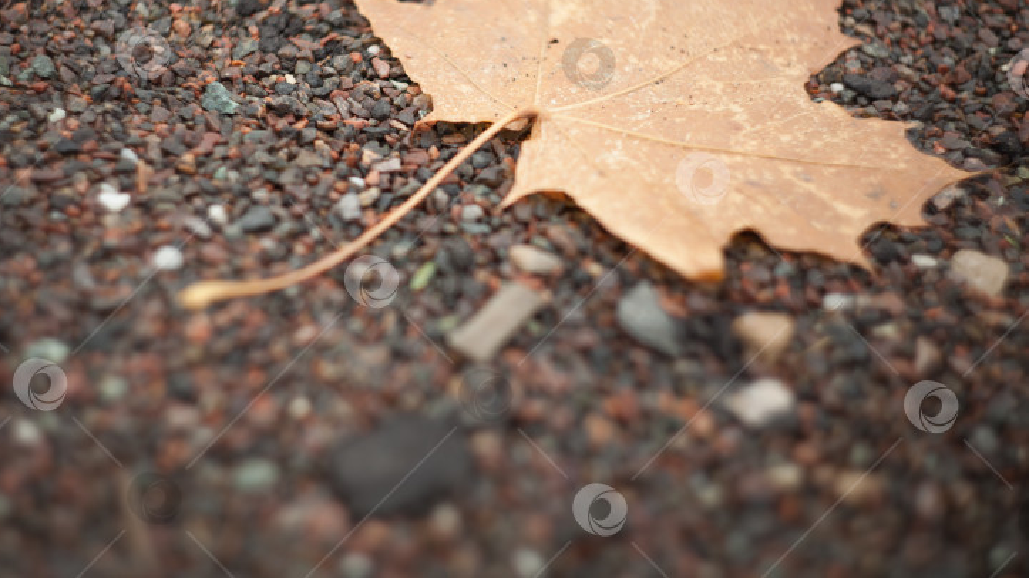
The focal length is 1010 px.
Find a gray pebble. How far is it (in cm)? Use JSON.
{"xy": [648, 321], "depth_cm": 19.0}
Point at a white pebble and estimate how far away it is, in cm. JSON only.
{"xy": [762, 402], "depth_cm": 18.2}
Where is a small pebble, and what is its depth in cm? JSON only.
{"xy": [402, 466], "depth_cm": 17.0}
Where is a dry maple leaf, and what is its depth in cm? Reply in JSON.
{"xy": [649, 103], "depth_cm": 21.6}
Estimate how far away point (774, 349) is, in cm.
18.7
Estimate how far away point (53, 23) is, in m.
0.239
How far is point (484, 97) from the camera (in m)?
0.217
